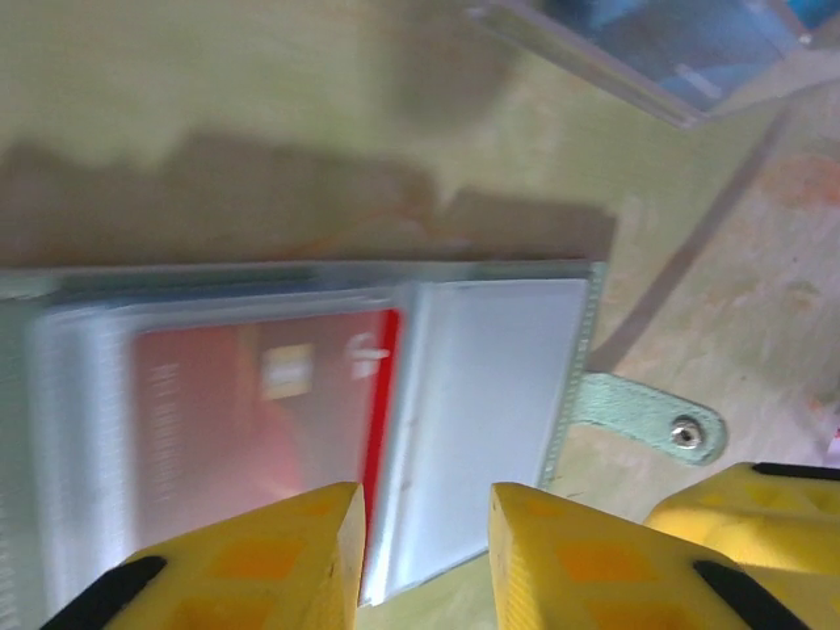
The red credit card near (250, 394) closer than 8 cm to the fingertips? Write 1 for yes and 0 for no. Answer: 1
